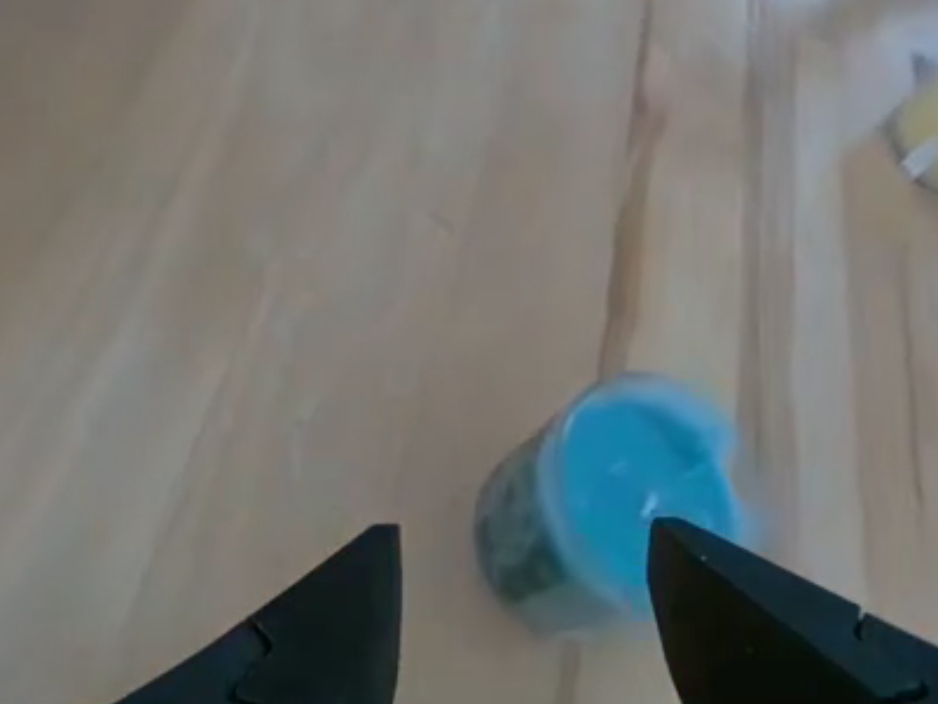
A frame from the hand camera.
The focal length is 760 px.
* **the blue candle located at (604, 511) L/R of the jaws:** right
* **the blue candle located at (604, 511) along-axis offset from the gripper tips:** 4 cm
